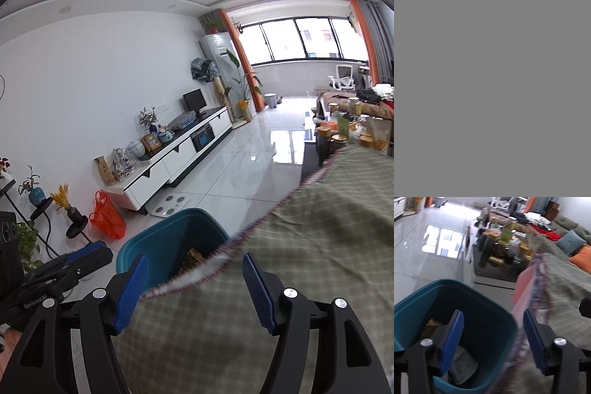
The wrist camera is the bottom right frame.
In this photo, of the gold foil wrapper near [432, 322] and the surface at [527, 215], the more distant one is the surface at [527, 215].
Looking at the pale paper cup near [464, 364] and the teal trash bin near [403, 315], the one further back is the pale paper cup.
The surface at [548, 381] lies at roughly 13.8 centimeters from the camera.
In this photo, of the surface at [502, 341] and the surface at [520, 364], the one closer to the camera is the surface at [520, 364].
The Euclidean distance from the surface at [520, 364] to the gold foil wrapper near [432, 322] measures 24.4 centimeters.
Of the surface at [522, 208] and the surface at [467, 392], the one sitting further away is the surface at [522, 208].
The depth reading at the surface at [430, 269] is 136.4 centimeters.
